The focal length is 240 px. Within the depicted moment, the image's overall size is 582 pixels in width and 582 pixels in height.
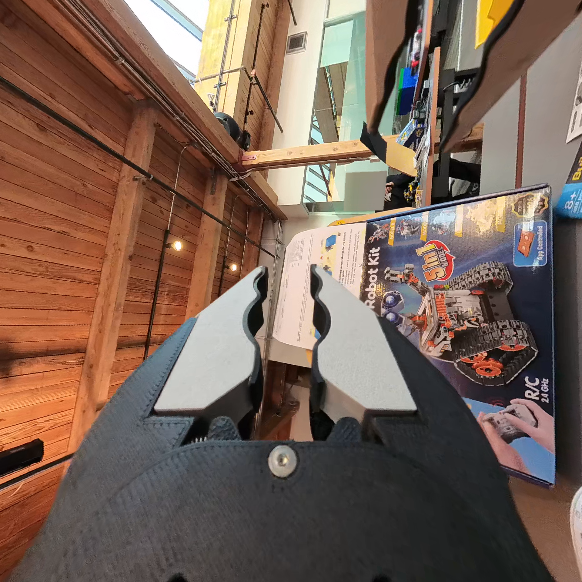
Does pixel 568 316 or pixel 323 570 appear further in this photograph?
pixel 568 316

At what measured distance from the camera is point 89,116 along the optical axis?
85.94 inches

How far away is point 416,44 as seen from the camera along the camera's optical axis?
195.2 centimetres

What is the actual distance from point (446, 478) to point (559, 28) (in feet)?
0.541

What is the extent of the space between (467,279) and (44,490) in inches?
135.09

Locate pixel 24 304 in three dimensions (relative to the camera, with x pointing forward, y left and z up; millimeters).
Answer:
(1881, 2056, -104)

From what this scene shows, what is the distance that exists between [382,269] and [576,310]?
0.689 feet

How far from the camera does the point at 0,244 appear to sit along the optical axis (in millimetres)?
1737

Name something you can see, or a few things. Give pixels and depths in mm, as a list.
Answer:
- big toy kit box [466,315]: 304 mm

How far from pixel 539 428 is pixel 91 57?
3.442m

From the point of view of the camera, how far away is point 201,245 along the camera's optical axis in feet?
11.560

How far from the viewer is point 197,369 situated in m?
0.074

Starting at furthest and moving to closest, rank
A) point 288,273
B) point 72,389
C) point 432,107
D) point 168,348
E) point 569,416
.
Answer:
point 72,389 > point 432,107 > point 288,273 > point 569,416 > point 168,348

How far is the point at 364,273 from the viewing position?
0.410 meters

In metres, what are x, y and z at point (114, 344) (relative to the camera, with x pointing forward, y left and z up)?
(2.289, 1.653, -0.499)

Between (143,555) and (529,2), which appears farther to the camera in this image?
(529,2)

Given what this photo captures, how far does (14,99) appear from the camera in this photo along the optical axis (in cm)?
174.5

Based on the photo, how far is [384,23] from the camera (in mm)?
113
